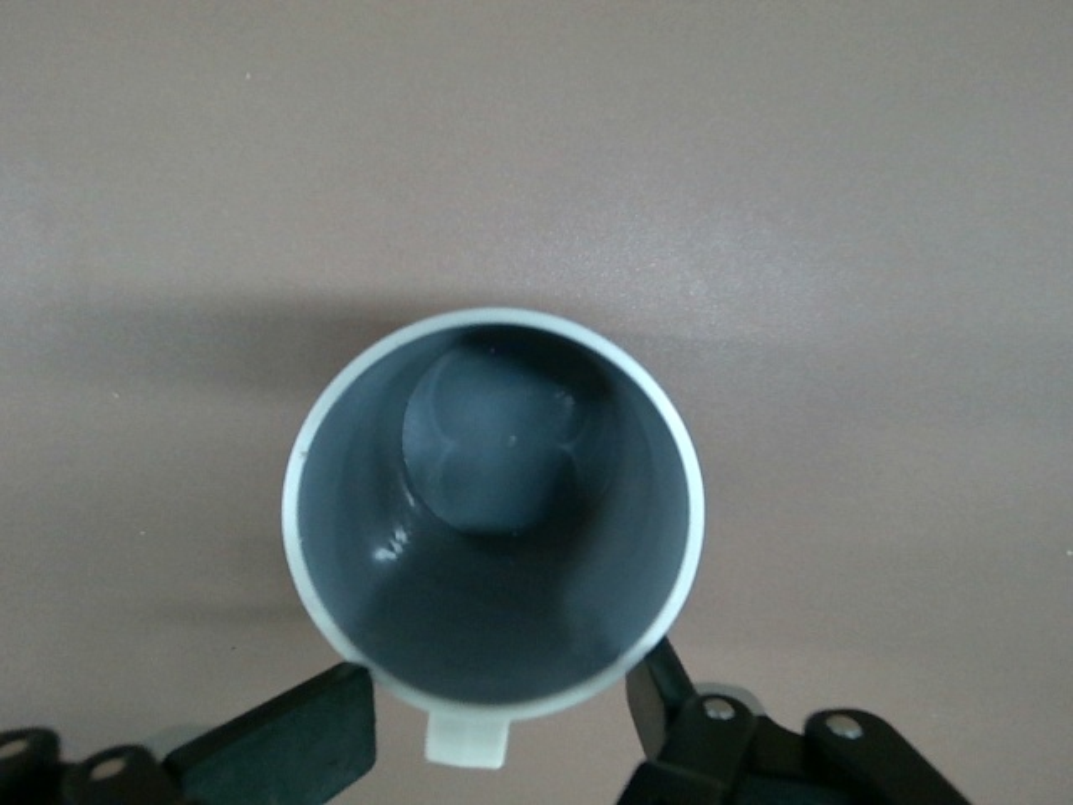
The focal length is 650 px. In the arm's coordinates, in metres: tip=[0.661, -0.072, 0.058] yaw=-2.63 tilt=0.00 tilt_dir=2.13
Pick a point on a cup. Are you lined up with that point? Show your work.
Cup: at (495, 537)
Spot straight below the gripper: (498, 641)
Gap right in the image ~ -0.004 m
Gap up in the image ~ 0.011 m
Image right, in the arm's axes = (cos(yaw), sin(yaw)) = (cos(-2.63), sin(-2.63)) = (-0.872, -0.490)
Image up, in the arm's axes = (-sin(yaw), cos(yaw)) = (0.490, -0.872)
Move = gap right * image right + gap up * image up = -0.004 * (-0.872, -0.490) + 0.011 * (0.490, -0.872) = (0.009, -0.008) m
New position = tip + move = (0.661, -0.072) + (0.009, -0.008) = (0.670, -0.080) m
Length of the move = sqrt(0.009**2 + (-0.008)**2) = 0.012 m
Lined up (within 0.02 m)? 0.012 < 0.02, so yes
